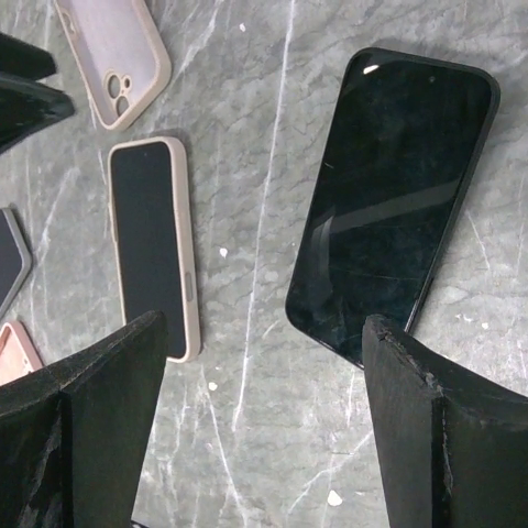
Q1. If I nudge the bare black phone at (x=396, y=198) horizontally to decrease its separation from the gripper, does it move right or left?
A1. Left

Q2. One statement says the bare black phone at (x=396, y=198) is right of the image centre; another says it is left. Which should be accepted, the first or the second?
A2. The first

